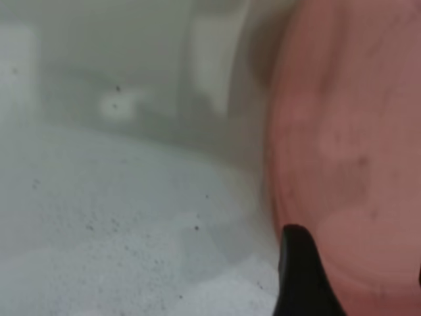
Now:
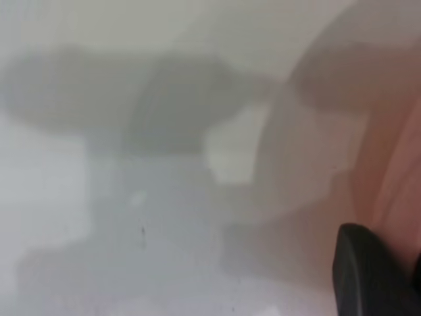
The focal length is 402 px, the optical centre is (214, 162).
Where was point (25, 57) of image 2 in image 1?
out of view
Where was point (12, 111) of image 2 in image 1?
out of view
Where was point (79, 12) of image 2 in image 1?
out of view
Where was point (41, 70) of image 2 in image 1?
out of view
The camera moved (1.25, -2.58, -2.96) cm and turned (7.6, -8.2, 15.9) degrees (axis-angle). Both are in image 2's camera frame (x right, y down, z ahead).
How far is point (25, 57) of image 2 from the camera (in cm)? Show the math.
In image 1: out of view, so can't triangulate
Depth by eye ≈ 14.9 cm
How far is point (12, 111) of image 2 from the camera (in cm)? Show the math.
In image 1: out of view, so can't triangulate
Depth by eye ≈ 15.0 cm
